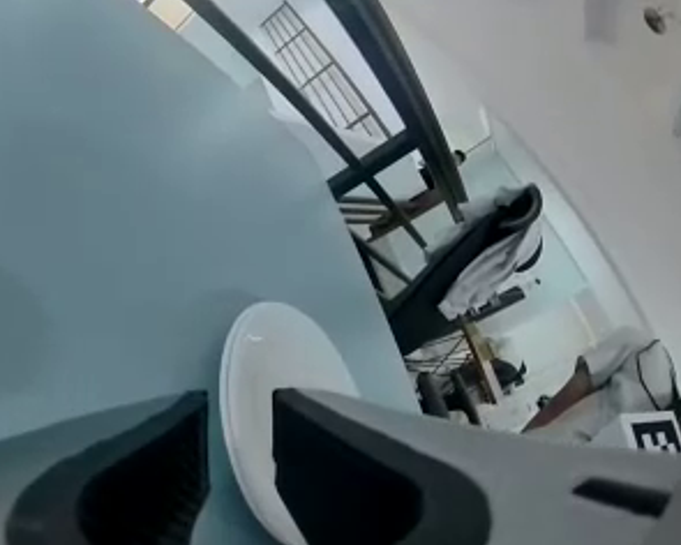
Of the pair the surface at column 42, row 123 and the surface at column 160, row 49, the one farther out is the surface at column 160, row 49.
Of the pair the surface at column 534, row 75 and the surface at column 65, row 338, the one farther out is the surface at column 534, row 75.
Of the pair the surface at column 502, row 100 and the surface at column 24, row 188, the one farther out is the surface at column 502, row 100.
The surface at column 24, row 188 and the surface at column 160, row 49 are 10.5 in apart.
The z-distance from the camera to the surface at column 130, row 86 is 8.1 in.
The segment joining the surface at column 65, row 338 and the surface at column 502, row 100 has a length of 193.4 in.
